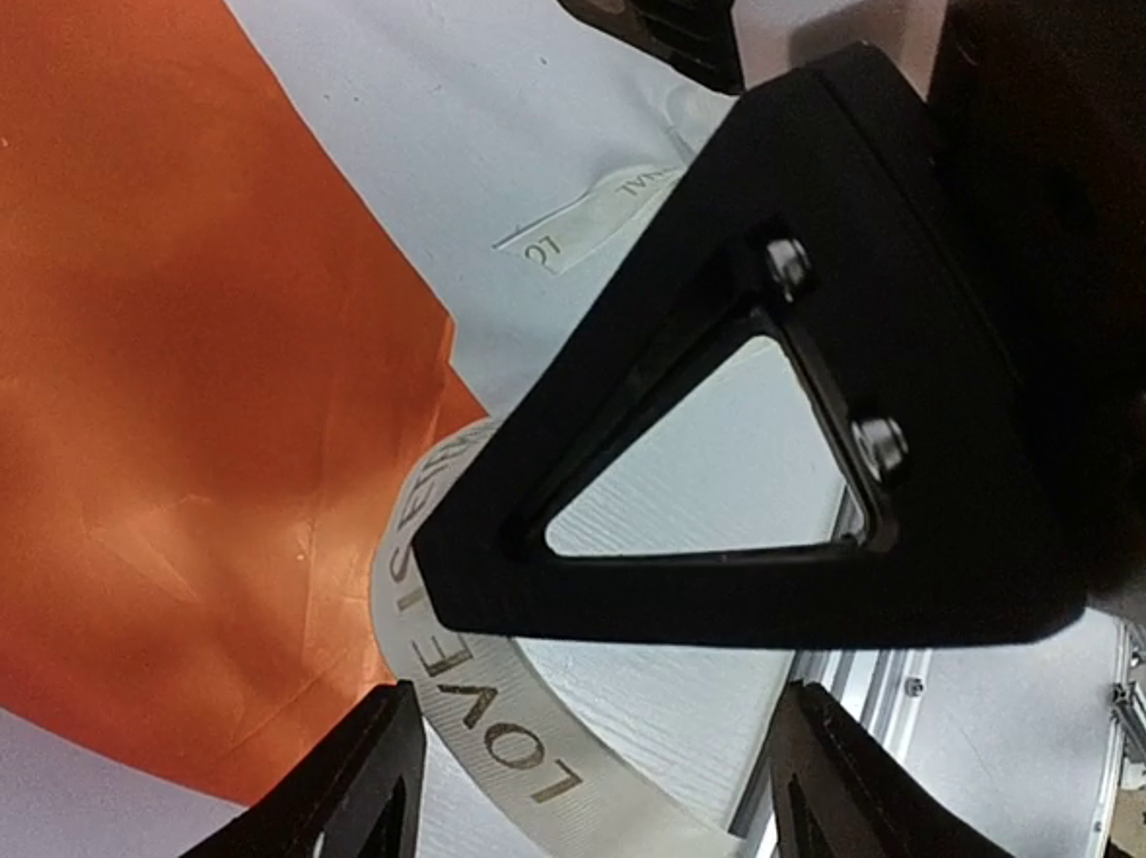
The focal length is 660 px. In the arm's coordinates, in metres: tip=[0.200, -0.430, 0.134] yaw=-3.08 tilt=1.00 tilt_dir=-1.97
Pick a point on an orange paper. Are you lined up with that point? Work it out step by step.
Orange paper: pixel (226, 380)
Going straight down, the gripper lands at: (419, 681)
Offset right in the picture ~ -0.063 m
Offset up in the picture ~ 0.073 m
Picture right, in the arm's axes = (cos(yaw), sin(yaw)) = (cos(-3.08), sin(-3.08)) = (-0.998, -0.062)
Picture up, in the arm's axes = (-sin(yaw), cos(yaw)) = (0.062, -0.998)
Move = offset right * picture right + offset up * picture up = -0.063 * (-0.998, -0.062) + 0.073 * (0.062, -0.998) = (0.067, -0.069) m
Goal = tip + move = (0.200, -0.430) + (0.067, -0.069) = (0.267, -0.499) m
Length of the move = sqrt(0.067**2 + (-0.069)**2) = 0.096 m
Lined up (within 0.02 m)? 0.096 >= 0.02, so no
